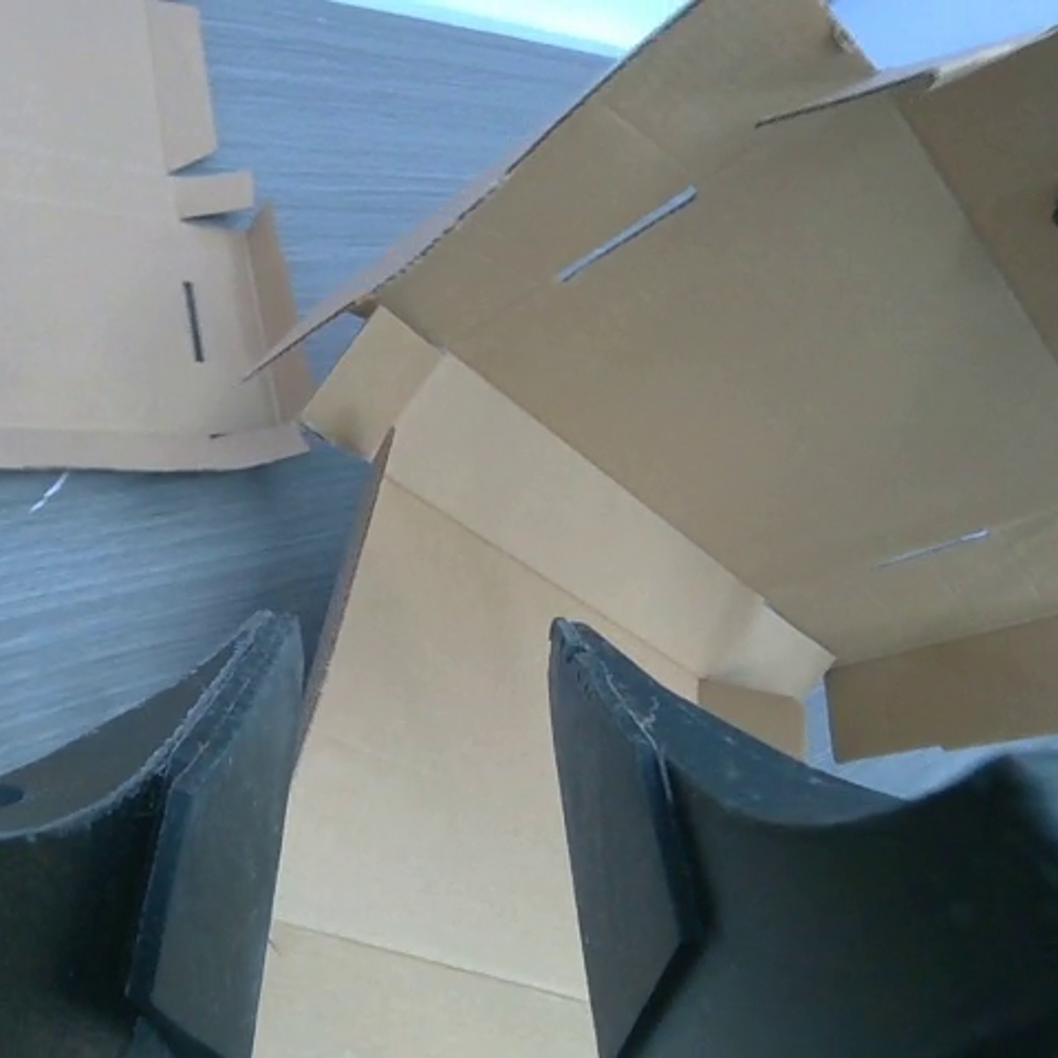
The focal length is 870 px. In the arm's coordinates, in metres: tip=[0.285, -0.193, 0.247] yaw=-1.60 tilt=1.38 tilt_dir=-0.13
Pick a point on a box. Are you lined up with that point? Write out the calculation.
Box: at (752, 384)
Going straight down, the gripper lands at: (149, 827)
Error right in the picture ≈ 0.182 m
Error up in the picture ≈ 0.163 m
Picture right, in the arm's axes = (cos(yaw), sin(yaw)) = (cos(-1.60), sin(-1.60)) = (-0.029, -1.000)
Picture up, in the arm's axes = (-sin(yaw), cos(yaw)) = (1.000, -0.029)
Move = error right · picture right + error up · picture up = 0.182 · (-0.029, -1.000) + 0.163 · (1.000, -0.029) = (0.158, -0.187) m
Target = tip + move = (0.285, -0.193) + (0.158, -0.187) = (0.443, -0.380) m
Length of the move = √(0.158² + (-0.187)²) = 0.245 m
Lined up (within 0.02 m)? 0.245 ≥ 0.02, so no
